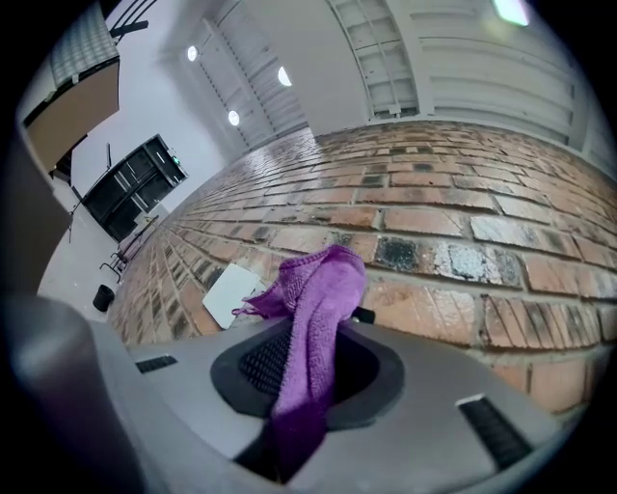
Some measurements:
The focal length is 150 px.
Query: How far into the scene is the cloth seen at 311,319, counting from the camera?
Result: approximately 0.090 m
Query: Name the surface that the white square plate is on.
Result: The brick wall
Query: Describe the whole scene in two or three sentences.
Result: A fisheye view shows a grey gripper in the foreground with a purple cloth at its centre. Behind it is a brick wall with a white plate on it, reaching up towards a white ceiling with bright lights. Dark-framed doors and a white wall are visible off to the left.
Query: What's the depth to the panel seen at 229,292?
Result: approximately 0.205 m
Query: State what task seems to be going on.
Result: The gripper seems to be holding or moving a purple cloth.
